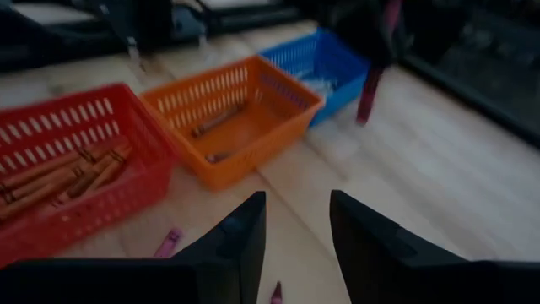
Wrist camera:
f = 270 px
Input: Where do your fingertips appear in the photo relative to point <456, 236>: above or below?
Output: above
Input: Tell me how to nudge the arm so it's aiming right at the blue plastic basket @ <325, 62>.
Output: 7.1 cm right, then 3.7 cm up
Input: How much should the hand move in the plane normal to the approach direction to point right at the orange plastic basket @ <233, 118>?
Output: 5.9 cm left, then 2.2 cm down
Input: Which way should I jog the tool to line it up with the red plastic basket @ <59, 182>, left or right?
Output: left
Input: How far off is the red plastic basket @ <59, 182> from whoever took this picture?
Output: 22.6 cm
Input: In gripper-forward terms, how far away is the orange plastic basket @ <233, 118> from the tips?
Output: 22.8 cm
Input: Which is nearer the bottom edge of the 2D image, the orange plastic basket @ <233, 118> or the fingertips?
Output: the fingertips
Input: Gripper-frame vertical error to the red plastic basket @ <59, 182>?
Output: 4.7 cm down
